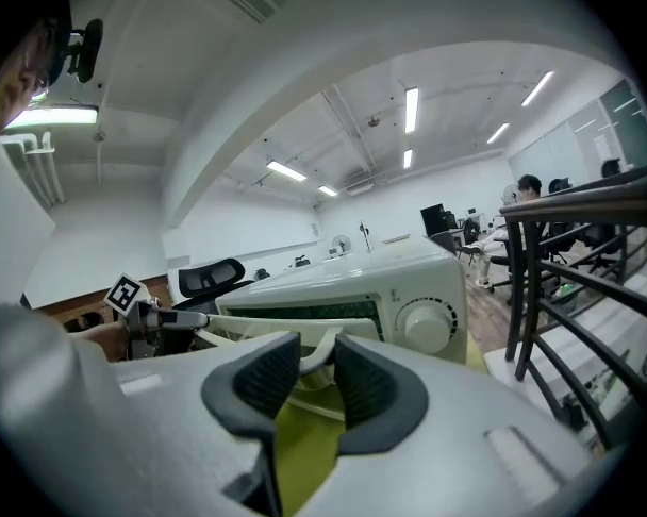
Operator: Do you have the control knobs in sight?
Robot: Yes.
